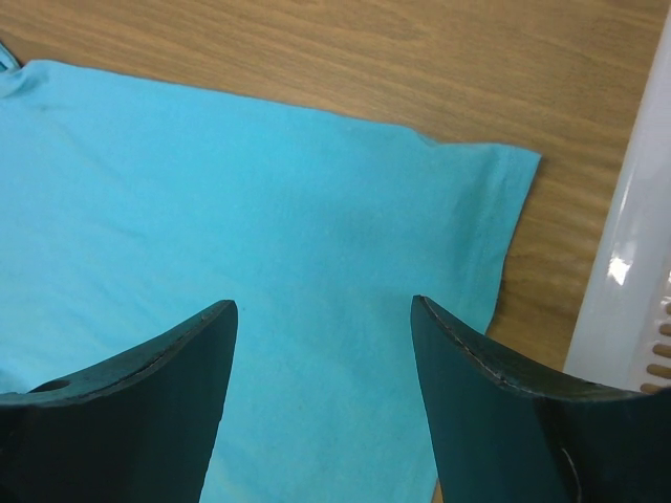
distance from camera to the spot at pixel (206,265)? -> About 11.2in
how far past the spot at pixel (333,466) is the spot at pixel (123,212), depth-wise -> About 1.7in
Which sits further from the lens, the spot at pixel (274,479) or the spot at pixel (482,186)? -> The spot at pixel (274,479)
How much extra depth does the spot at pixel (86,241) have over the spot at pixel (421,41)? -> About 4.4in
